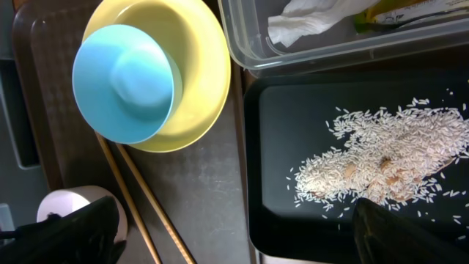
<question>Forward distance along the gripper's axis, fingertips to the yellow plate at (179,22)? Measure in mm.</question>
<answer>217 mm</answer>
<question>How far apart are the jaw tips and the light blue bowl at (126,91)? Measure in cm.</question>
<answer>25.3 cm</answer>
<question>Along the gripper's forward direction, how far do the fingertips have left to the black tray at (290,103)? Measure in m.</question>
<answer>0.170 m</answer>
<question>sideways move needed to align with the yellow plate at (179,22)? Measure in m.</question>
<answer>Left by 0.060 m</answer>
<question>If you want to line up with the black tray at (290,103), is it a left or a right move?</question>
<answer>Right</answer>
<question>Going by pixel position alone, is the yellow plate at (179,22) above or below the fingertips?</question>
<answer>Above</answer>
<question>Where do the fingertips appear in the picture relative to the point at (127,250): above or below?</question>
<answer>Above</answer>
